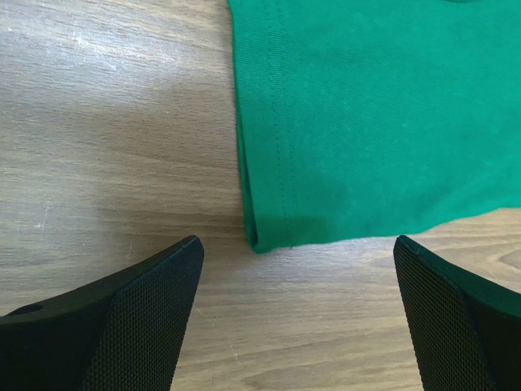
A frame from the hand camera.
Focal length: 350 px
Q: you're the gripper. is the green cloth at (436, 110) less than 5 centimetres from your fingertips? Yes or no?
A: No.
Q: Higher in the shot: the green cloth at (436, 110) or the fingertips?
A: The green cloth at (436, 110).
